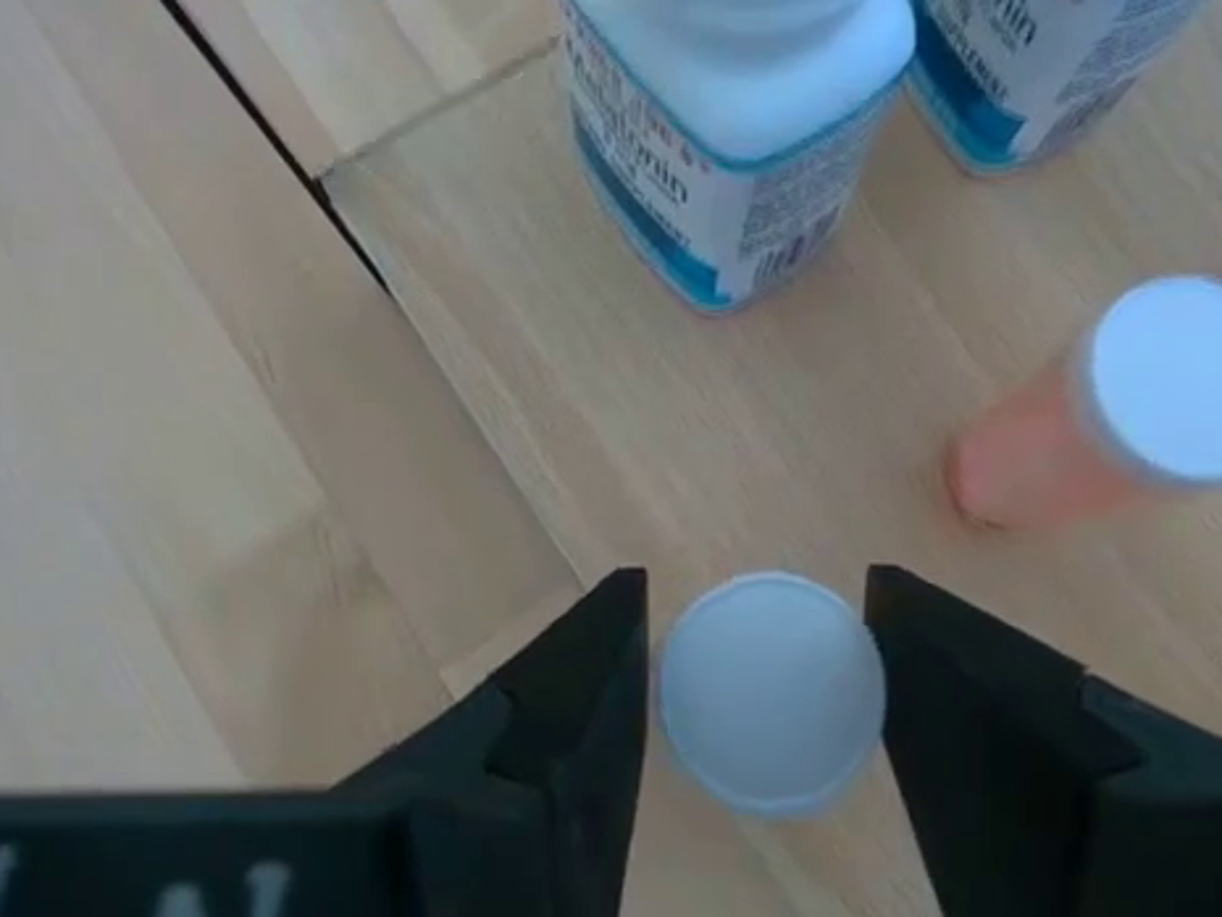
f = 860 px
- In a mirrored copy of this image, which would be further right, the white cap at (771, 655) or the bottle at (1160, 411)?
1: the bottle 2: the white cap
- 2
- If a scanner moves across this frame left to right, which of the white cap at (771, 655) or the bottle at (1160, 411) gets scanned earlier?
1: the bottle 2: the white cap
- 2
